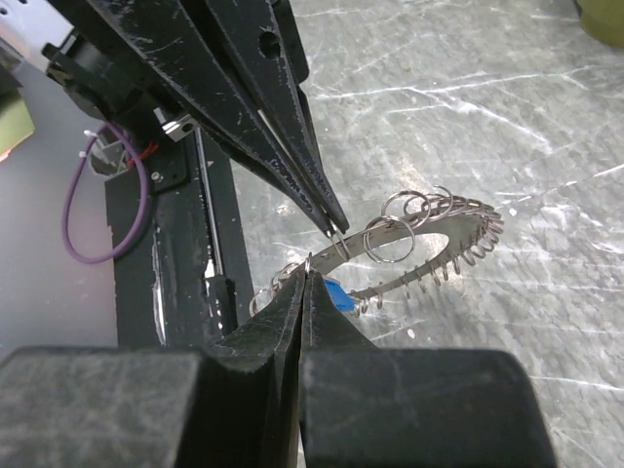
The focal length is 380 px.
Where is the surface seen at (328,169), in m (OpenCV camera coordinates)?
(0.009, -0.067, 0.408)

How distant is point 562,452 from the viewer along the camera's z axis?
0.28 m

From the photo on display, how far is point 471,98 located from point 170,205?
0.35m

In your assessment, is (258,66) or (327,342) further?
(258,66)

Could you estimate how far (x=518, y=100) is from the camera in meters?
0.38

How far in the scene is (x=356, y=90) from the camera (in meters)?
0.43

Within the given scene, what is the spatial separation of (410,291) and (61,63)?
37.7cm

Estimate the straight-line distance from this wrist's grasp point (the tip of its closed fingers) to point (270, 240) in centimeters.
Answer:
25.1

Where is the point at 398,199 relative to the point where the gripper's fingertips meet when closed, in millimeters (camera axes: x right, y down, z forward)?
(83, -50, 226)

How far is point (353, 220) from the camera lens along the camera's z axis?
0.38 meters

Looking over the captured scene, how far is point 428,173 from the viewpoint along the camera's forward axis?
1.237ft

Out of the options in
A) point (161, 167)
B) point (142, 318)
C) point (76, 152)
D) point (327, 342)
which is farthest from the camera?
point (76, 152)

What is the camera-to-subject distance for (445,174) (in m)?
0.37

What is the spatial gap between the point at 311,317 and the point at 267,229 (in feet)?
1.02

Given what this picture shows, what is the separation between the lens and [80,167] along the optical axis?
19.50 inches

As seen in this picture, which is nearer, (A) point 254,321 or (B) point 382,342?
(A) point 254,321

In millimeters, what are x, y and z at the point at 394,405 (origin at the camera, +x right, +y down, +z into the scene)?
(6, 14, 31)

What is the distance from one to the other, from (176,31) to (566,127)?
0.37m

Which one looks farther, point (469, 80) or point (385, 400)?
point (469, 80)

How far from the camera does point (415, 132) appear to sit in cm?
39.6

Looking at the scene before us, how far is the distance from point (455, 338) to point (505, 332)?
4.0cm

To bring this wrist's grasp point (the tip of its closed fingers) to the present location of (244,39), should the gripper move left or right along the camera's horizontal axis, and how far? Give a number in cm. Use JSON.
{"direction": "left", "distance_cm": 2.0}

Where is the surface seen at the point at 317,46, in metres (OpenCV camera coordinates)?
(-0.002, -0.230, 0.472)

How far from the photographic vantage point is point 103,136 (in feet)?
1.66

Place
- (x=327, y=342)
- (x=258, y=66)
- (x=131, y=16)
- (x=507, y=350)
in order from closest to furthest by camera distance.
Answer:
(x=327, y=342), (x=131, y=16), (x=258, y=66), (x=507, y=350)

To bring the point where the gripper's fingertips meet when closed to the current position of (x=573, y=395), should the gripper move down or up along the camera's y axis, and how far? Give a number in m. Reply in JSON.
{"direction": "down", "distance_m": 0.105}

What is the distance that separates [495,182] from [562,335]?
142mm
